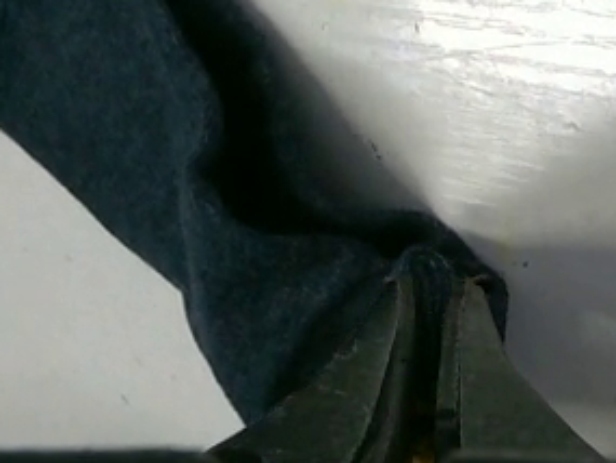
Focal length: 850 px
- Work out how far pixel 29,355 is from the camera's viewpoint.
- Pixel 29,355 sits about 31.2 cm away.
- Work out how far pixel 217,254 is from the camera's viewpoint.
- Pixel 217,254 sits about 17.8 cm away.
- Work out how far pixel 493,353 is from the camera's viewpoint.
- Pixel 493,353 sits about 10.5 cm away.
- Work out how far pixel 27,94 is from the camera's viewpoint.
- Pixel 27,94 sits about 21.9 cm away.
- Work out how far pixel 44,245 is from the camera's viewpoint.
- Pixel 44,245 sits about 26.7 cm away.
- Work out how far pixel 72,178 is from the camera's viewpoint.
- Pixel 72,178 sits about 22.1 cm away.
